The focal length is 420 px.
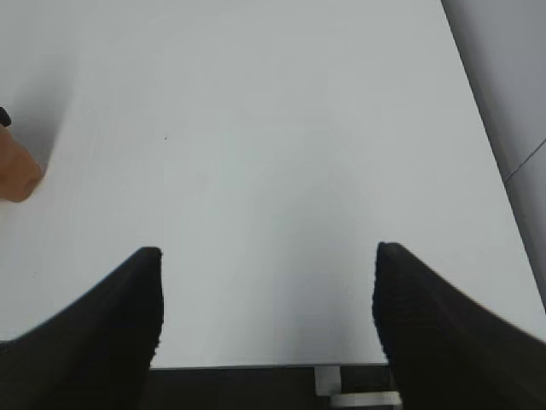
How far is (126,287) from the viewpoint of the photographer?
0.307 ft

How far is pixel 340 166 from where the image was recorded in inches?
17.90

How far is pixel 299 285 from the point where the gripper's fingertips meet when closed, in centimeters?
27.9

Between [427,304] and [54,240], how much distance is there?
0.40m

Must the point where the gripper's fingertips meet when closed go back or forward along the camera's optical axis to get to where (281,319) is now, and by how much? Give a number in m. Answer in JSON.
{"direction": "forward", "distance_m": 0.256}

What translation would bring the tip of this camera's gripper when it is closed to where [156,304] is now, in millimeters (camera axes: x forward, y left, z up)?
(-9, 30, -5)

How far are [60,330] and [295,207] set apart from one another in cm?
35.6

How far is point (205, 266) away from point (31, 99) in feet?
0.96

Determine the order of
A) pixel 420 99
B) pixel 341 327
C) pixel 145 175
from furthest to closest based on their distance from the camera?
pixel 420 99 > pixel 145 175 > pixel 341 327

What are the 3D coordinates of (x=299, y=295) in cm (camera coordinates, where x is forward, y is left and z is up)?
(38.7, -2.2, -9.9)

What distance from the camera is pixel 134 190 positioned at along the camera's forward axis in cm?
43.4

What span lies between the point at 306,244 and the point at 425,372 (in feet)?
1.06

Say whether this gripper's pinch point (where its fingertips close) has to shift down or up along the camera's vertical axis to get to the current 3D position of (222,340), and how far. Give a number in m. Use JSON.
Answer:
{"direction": "down", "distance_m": 0.107}

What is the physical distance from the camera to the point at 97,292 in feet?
0.30

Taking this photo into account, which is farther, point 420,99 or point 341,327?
point 420,99

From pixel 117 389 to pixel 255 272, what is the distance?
310mm

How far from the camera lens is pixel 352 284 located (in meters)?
0.39

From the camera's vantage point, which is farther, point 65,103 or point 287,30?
point 287,30

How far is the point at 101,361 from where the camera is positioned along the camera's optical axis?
0.264 ft

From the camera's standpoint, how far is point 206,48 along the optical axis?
536 mm

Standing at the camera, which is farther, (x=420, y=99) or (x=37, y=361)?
(x=420, y=99)

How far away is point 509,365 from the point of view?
0.07 meters

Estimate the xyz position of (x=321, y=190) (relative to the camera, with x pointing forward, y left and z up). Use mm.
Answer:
(440, -49, -1)

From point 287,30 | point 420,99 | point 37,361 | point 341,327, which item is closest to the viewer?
point 37,361

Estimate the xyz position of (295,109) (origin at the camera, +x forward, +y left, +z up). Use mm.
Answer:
(491, -24, 93)

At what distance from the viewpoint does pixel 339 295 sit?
388 millimetres

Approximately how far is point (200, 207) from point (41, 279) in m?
0.16
